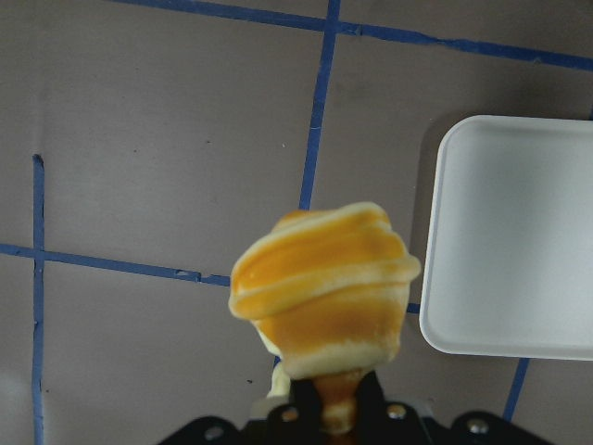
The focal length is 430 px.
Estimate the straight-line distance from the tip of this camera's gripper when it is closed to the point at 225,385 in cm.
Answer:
30.9

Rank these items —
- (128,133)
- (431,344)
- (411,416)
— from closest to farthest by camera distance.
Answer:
(411,416) → (128,133) → (431,344)

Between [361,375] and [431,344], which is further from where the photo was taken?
[431,344]

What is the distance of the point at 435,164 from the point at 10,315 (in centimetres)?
43.6

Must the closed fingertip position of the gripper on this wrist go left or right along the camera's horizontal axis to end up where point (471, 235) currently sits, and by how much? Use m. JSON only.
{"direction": "right", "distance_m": 0.145}

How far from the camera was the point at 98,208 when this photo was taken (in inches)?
15.78

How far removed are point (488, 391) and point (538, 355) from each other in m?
0.060

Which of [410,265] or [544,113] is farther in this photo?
[544,113]

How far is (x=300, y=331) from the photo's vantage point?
125 mm

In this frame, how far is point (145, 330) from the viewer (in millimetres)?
427

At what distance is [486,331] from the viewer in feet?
1.352

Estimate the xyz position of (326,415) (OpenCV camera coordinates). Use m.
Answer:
(0.008, 0.055, 0.123)

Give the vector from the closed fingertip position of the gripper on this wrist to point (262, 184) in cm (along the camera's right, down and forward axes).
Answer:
(-4.4, -9.2, 23.1)

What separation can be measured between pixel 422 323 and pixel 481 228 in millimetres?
103

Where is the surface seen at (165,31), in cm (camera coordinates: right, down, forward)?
(-11.3, -16.2, 36.4)

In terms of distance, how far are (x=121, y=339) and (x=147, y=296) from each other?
0.182 ft

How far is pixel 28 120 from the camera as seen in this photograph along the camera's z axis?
38.5 cm

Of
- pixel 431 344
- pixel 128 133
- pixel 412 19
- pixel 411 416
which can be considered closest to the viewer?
pixel 411 416

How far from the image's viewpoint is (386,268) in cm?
12.9

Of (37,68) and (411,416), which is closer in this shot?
(411,416)

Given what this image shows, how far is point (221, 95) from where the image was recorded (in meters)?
0.375

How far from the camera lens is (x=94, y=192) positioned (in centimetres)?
39.8

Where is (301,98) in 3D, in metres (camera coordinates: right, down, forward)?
(0.003, -0.107, 0.373)

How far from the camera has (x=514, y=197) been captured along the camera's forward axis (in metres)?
0.383

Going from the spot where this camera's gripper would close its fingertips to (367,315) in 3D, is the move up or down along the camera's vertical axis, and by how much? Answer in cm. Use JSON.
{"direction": "up", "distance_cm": 3.0}

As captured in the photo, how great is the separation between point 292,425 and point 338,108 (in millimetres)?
307

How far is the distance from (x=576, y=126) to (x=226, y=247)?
0.325 meters
